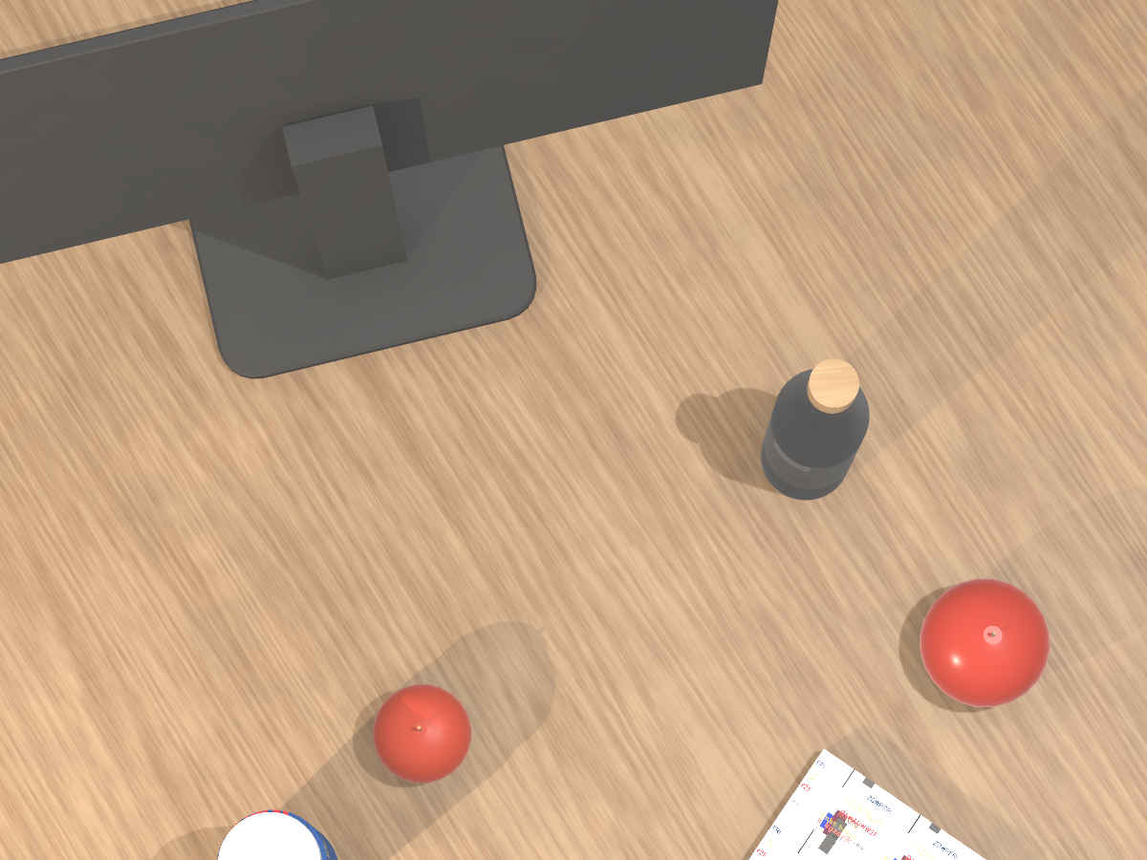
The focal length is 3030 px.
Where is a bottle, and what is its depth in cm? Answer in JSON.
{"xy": [815, 431], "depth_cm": 186.3}
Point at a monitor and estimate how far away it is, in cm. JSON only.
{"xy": [331, 120], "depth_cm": 178.9}
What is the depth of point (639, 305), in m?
2.055
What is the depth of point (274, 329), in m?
2.041
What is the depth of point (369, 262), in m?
2.031
